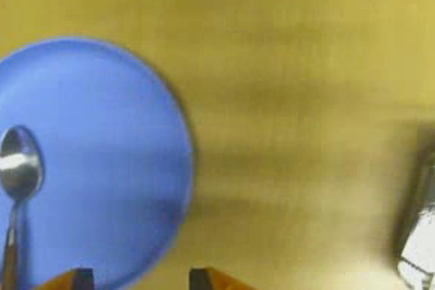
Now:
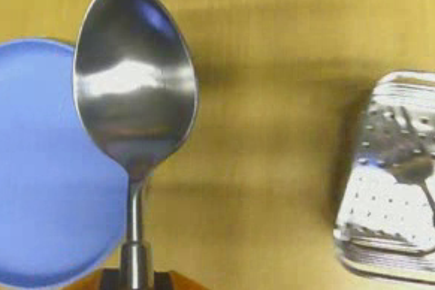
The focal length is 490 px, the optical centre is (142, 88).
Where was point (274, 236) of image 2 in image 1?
[328, 263]
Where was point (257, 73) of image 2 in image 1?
[329, 103]
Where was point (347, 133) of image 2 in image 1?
[417, 174]
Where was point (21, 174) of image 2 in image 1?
[57, 183]
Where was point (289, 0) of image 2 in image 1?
[368, 33]
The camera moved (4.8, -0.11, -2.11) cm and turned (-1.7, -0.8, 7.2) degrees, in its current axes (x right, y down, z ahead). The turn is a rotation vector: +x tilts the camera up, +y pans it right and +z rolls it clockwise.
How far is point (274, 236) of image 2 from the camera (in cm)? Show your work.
Match in image 1: (328, 263)
Lens distortion: too large to triangulate
Estimated depth ≈ 29.3 cm
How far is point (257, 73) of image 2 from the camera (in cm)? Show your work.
Match in image 1: (329, 103)
Lens distortion: too large to triangulate
Estimated depth ≈ 32.0 cm
